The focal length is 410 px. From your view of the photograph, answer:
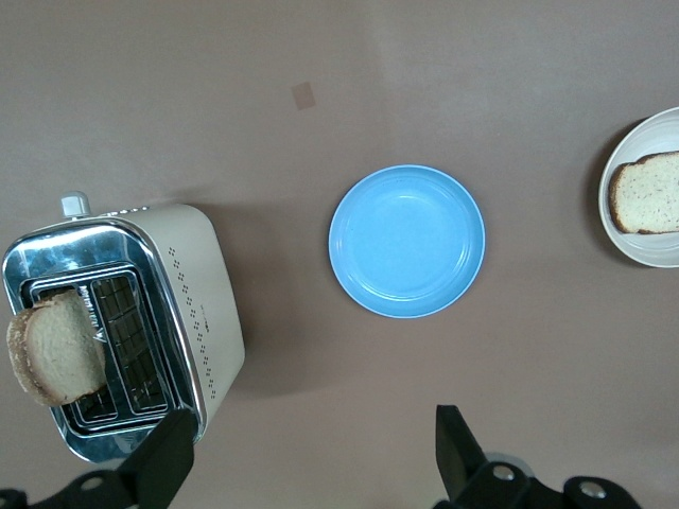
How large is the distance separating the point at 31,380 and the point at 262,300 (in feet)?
0.896

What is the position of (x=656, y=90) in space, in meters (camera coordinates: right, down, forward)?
(0.387, -0.208, 0.504)

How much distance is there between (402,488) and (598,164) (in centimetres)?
54.1

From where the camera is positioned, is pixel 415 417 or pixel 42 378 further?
pixel 415 417

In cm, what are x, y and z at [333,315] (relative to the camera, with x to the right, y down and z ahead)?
(-1.3, 7.9, 57.2)

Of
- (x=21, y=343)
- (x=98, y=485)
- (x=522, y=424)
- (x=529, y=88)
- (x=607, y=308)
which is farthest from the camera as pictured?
(x=522, y=424)

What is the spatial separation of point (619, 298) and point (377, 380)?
0.352 metres

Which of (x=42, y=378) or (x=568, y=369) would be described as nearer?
(x=42, y=378)

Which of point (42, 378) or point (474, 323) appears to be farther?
point (474, 323)

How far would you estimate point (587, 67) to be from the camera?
0.500 m

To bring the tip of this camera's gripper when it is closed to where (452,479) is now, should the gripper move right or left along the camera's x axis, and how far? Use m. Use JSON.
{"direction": "right", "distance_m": 0.044}

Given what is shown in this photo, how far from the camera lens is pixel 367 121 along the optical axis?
0.518 metres

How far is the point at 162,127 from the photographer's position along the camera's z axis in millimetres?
524

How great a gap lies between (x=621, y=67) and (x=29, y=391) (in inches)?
28.46

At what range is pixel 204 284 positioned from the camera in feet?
1.515

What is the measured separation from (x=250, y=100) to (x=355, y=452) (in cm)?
52.0

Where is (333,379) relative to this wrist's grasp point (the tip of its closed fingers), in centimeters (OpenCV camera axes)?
(-0.3, 11.1, 42.9)

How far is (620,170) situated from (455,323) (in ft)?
0.934

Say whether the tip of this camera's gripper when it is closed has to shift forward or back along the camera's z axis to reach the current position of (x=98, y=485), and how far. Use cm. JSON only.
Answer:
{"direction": "back", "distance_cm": 6.2}

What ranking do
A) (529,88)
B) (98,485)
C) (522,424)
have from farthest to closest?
(522,424), (529,88), (98,485)

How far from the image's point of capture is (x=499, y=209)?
0.538 m

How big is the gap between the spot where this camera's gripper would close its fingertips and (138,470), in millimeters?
69

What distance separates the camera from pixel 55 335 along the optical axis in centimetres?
37.1

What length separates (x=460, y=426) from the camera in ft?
0.429

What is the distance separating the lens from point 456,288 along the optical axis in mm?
545

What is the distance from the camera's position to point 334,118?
0.518 m

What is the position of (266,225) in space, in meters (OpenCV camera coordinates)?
(-0.101, -0.045, 0.548)
